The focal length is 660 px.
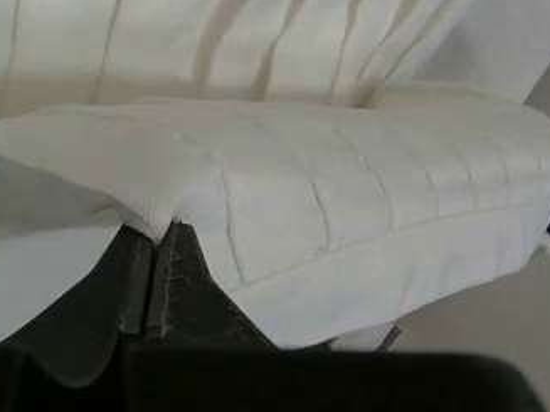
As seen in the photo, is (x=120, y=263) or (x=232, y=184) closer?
(x=120, y=263)

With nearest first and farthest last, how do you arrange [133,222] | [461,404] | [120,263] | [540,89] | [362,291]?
[461,404] < [120,263] < [133,222] < [362,291] < [540,89]

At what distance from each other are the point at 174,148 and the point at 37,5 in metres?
0.080

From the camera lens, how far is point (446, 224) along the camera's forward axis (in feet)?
1.006

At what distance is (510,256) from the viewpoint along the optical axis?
0.364 m

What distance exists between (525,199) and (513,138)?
3.3cm

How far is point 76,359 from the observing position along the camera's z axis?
0.234 feet

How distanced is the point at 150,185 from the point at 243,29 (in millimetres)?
175

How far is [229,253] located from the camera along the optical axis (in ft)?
0.704

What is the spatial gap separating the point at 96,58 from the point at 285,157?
8.4 centimetres

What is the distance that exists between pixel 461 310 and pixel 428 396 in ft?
2.927

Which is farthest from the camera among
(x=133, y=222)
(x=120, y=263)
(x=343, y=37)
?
(x=343, y=37)

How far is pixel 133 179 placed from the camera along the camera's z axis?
155 millimetres

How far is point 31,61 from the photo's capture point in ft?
0.737

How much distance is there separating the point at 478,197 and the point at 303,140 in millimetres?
107

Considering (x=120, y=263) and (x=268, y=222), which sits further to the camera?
(x=268, y=222)

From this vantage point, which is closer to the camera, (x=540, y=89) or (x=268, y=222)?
(x=268, y=222)

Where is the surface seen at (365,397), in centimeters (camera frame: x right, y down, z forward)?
(0.4, 0.9, 3.3)

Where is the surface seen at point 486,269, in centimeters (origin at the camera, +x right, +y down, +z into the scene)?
(10.4, 3.1, 34.9)

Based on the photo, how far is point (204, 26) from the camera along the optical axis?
0.950ft

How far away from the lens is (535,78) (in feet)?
2.489

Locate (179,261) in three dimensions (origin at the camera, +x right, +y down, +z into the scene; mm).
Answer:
(-17, 9, 113)

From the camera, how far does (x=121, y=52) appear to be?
258 mm
